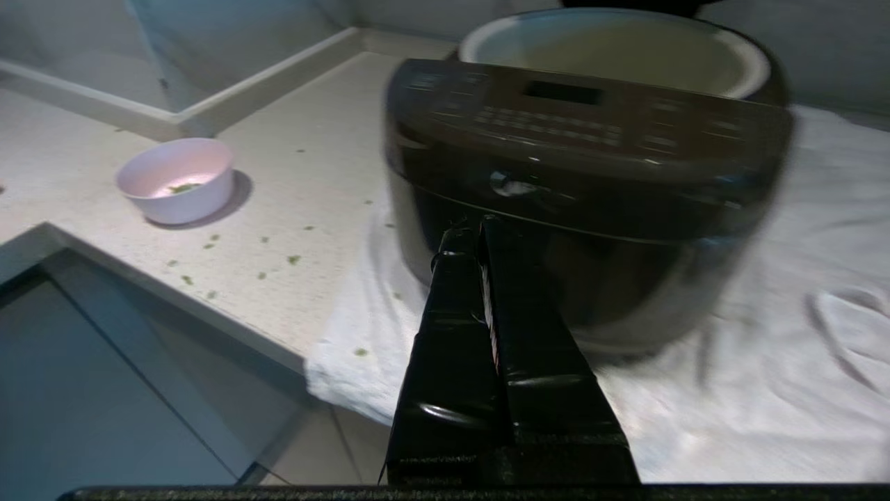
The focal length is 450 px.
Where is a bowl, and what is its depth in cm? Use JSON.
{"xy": [177, 178], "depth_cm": 54.2}
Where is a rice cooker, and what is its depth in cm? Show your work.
Position in the image: (601, 129)
Endpoints: (386, 133), (767, 211)
Size in the image = sqrt((767 - 386)^2 + (211 - 133)^2) = 389 px
Real size ≈ 22.0 cm
Depth = focal length * real size / size in the image = 450 * 22.0 / 389 = 25.4 cm
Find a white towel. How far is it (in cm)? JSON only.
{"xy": [755, 402], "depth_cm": 31.1}
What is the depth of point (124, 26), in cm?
52.2
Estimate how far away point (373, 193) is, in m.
0.53
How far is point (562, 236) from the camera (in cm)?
24.4
